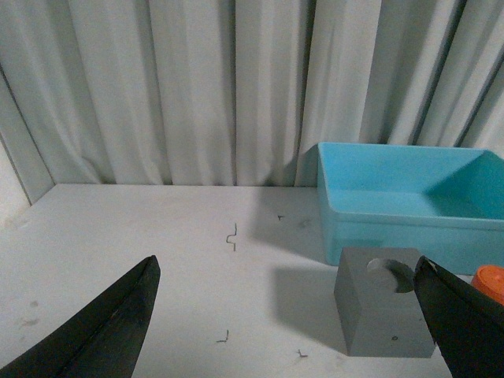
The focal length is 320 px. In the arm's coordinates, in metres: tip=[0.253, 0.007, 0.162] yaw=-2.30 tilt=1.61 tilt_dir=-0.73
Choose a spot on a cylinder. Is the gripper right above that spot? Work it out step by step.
Cylinder: at (489, 282)
Where the gripper would land: below the image
Offset right in the image ≈ 0.246 m
Offset up in the image ≈ 0.166 m
Image right, in the arm's axes = (cos(yaw), sin(yaw)) = (cos(-2.30), sin(-2.30)) = (-0.666, -0.746)
Image up, in the arm's axes = (-sin(yaw), cos(yaw)) = (0.746, -0.666)
Move = offset right · image right + offset up · image up = 0.246 · (-0.666, -0.746) + 0.166 · (0.746, -0.666) = (-0.040, -0.294) m
Target = tip + move = (0.253, 0.007) + (-0.040, -0.294) = (0.213, -0.287) m
Length of the move = √((-0.040)² + (-0.294)²) = 0.297 m
Lined up (within 0.02 m)? 0.297 ≥ 0.02, so no
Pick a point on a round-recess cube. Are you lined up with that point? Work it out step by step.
Round-recess cube: at (381, 302)
Where the gripper would land: below the image
Offset right in the image ≈ 0.122 m
Offset up in the image ≈ 0.141 m
Image right, in the arm's axes = (cos(yaw), sin(yaw)) = (cos(-2.30), sin(-2.30)) = (-0.666, -0.746)
Image up, in the arm's axes = (-sin(yaw), cos(yaw)) = (0.746, -0.666)
Move = offset right · image right + offset up · image up = 0.122 · (-0.666, -0.746) + 0.141 · (0.746, -0.666) = (0.024, -0.185) m
Target = tip + move = (0.253, 0.007) + (0.024, -0.185) = (0.277, -0.178) m
Length of the move = √(0.024² + (-0.185)²) = 0.187 m
Lined up (within 0.02 m)? 0.187 ≥ 0.02, so no
